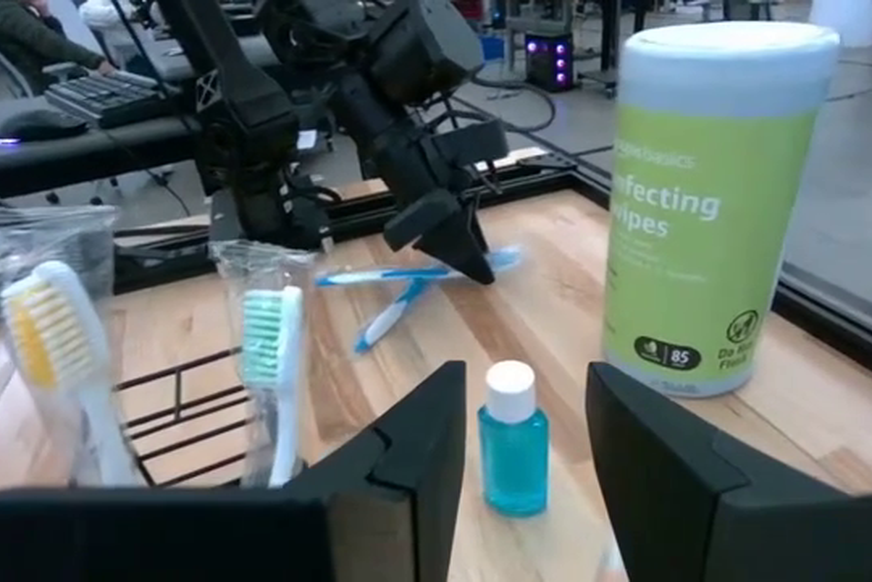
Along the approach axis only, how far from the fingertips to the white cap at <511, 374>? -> 12.1 centimeters
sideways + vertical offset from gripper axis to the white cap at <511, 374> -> 0.6 centimeters right, then 6.6 centimeters down
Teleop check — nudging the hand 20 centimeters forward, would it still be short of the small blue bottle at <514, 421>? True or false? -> false
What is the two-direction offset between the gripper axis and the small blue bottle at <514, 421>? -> 0.7 centimeters right, then 8.7 centimeters down
